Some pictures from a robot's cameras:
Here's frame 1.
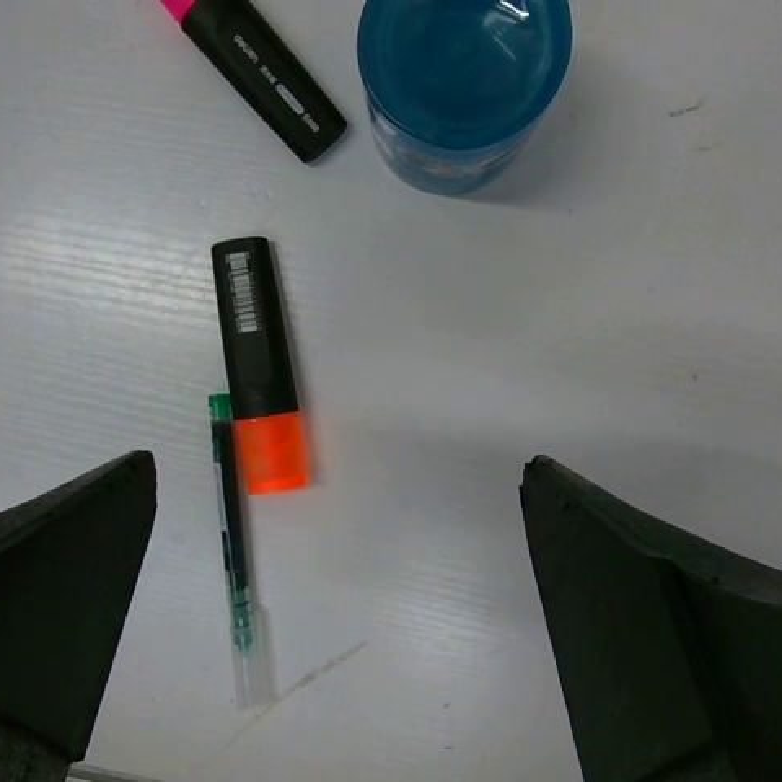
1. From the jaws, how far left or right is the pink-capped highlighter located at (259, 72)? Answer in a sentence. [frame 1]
For the fingers to line up with the pink-capped highlighter located at (259, 72), the hand should shift 3.5 cm to the left.
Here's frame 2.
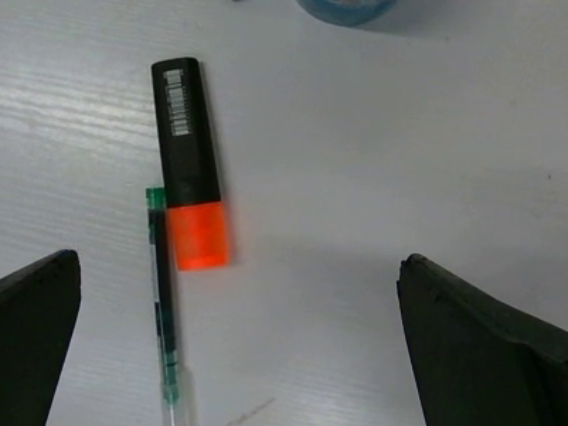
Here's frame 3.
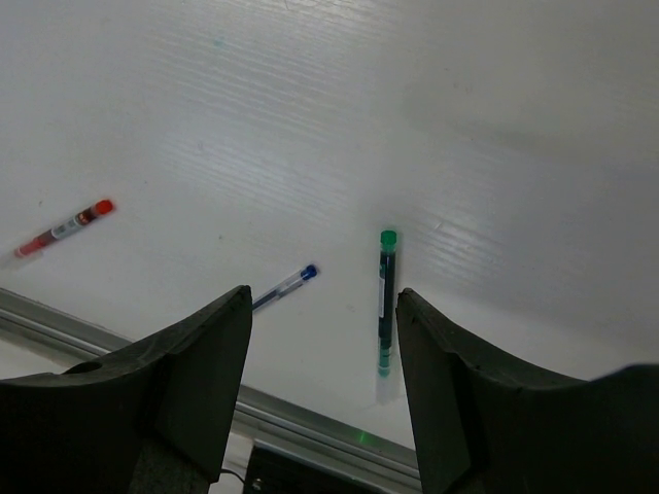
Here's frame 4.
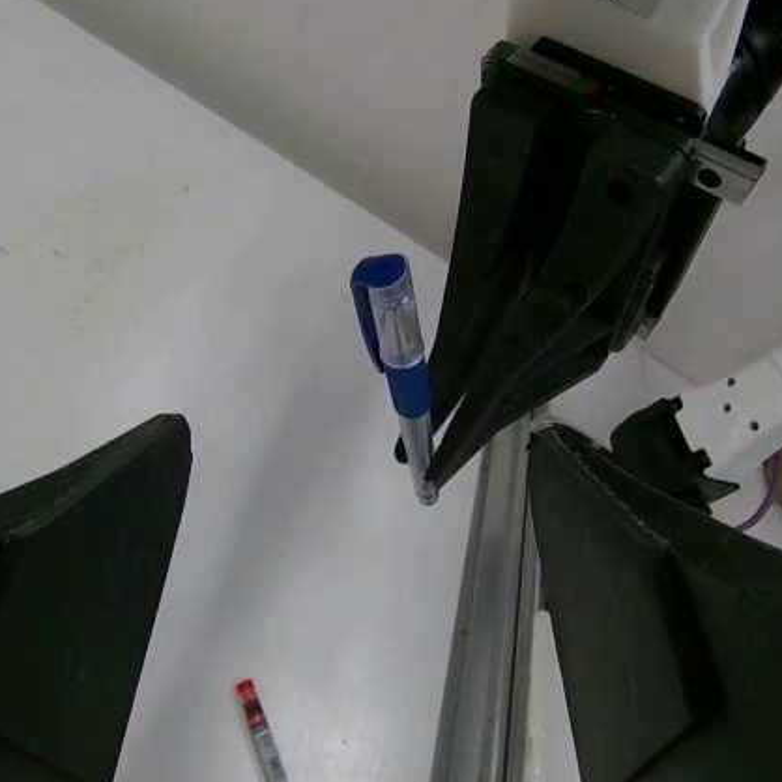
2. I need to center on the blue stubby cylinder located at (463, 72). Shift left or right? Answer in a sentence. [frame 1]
Aligning the TCP with the blue stubby cylinder located at (463, 72) requires a shift to the right.
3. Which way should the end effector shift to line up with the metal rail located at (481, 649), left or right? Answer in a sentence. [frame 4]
Horizontally, the metal rail located at (481, 649) is offset from the gripper to the right.
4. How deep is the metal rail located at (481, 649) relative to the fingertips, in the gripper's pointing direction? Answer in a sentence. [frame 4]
Measured along the approach axis, the fingertips are short of the metal rail located at (481, 649) by 8.6 cm.
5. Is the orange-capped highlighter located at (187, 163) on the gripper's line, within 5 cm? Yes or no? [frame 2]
no
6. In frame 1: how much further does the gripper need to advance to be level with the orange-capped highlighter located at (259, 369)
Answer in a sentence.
Measured along the approach axis, the fingertips are short of the orange-capped highlighter located at (259, 369) by 9.0 cm.
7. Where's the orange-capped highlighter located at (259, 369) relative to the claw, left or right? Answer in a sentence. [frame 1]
The orange-capped highlighter located at (259, 369) lies to the gripper's left.
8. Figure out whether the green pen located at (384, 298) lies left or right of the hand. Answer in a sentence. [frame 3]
To line up with the green pen located at (384, 298), the gripper must shift right.
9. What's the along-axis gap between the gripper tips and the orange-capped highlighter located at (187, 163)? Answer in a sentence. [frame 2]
Along the gripper's pointing direction, the orange-capped highlighter located at (187, 163) lies ahead of the fingertips by 10.5 cm.
